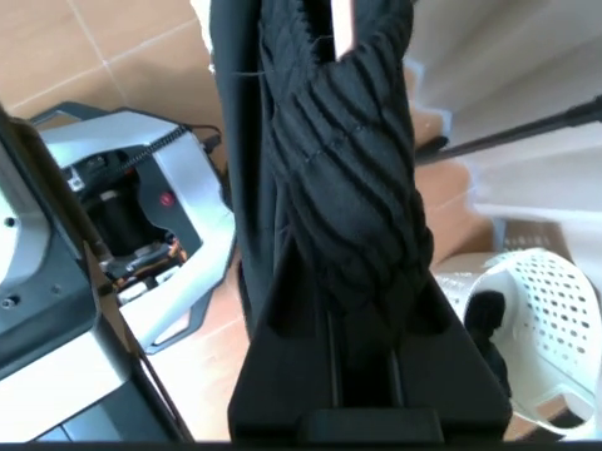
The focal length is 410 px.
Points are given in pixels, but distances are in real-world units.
range the spot at (197, 336) to the spot at (63, 361): 953 mm
farther item, the spot at (60, 26) vs the spot at (63, 361): The spot at (60, 26)
the spot at (539, 272)/the spot at (121, 386) farther from lens: The spot at (539, 272)
point-to-point distance the spot at (60, 26)–the spot at (532, 414): 1633 mm
camera range to the spot at (532, 414): 997 mm
direct distance the spot at (121, 386)–the spot at (509, 184): 1089 mm
distance from camera to the spot at (509, 184): 1109 mm
the spot at (197, 336) range from camera: 1247 mm
